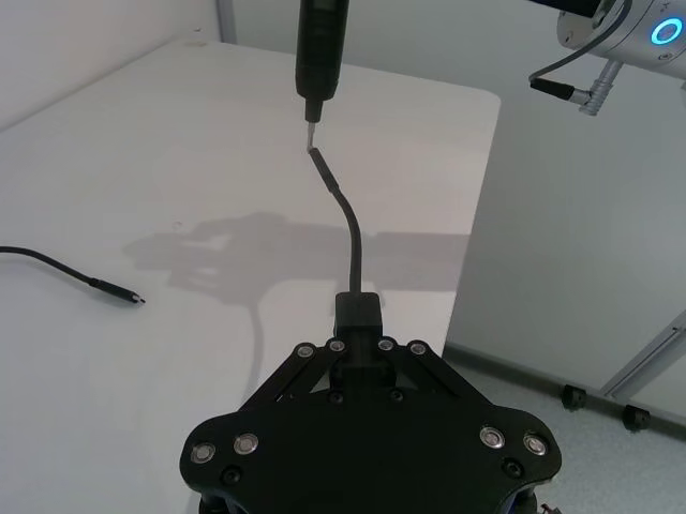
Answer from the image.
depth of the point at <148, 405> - 26.4 cm
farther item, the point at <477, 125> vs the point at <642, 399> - the point at <642, 399>
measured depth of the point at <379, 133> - 55.4 cm
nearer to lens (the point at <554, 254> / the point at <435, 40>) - the point at <435, 40>
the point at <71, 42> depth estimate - 54.7 cm
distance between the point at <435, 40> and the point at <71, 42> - 52.8 cm
